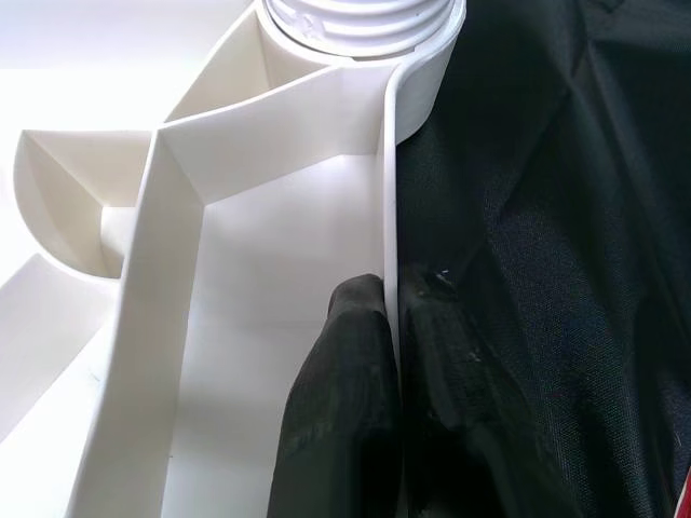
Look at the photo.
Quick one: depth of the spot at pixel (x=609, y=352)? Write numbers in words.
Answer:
Thirteen centimetres.
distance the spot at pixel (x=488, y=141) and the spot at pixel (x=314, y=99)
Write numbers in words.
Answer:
Seven centimetres.
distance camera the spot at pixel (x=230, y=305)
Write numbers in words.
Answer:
Thirteen centimetres.
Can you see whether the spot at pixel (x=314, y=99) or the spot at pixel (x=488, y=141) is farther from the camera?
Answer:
The spot at pixel (x=488, y=141).
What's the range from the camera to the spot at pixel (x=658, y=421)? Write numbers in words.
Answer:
Twelve centimetres.
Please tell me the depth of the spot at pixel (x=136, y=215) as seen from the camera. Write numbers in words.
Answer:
Thirteen centimetres.
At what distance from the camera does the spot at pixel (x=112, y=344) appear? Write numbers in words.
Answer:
Eleven centimetres.
